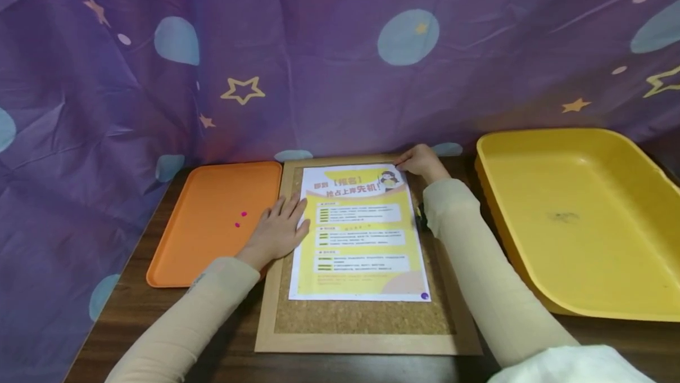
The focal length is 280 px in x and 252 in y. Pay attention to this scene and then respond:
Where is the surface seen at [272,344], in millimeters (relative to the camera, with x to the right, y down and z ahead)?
(-93, 235, 378)

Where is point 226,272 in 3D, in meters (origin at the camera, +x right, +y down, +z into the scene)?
(-0.149, 0.118, 0.354)

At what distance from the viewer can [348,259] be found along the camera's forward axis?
17.86 inches

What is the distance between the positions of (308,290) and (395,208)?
0.722ft

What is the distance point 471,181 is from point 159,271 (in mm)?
609

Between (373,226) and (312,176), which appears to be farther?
(312,176)

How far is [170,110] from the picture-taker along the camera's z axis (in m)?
0.466

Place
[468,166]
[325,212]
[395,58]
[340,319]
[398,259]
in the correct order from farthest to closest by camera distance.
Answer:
[468,166]
[325,212]
[398,259]
[340,319]
[395,58]

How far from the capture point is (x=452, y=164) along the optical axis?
1.915 ft

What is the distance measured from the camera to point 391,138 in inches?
20.92

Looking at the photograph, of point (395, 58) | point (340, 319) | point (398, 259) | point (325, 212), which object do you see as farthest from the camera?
point (325, 212)

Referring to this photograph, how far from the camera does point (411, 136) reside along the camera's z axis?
1.733 feet

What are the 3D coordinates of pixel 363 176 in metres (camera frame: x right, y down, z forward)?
(0.047, -0.034, 0.566)

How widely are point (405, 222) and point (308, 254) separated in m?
0.179

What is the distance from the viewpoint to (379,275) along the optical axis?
436 millimetres

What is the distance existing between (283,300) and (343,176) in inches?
11.16

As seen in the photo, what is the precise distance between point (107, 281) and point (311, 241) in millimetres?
355

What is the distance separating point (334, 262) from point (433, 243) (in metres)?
0.167

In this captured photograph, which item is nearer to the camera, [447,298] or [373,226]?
[447,298]

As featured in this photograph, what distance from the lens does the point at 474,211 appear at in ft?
1.211

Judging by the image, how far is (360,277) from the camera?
17.15 inches

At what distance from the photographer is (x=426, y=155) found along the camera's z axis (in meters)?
0.480

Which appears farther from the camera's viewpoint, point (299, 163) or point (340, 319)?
point (299, 163)
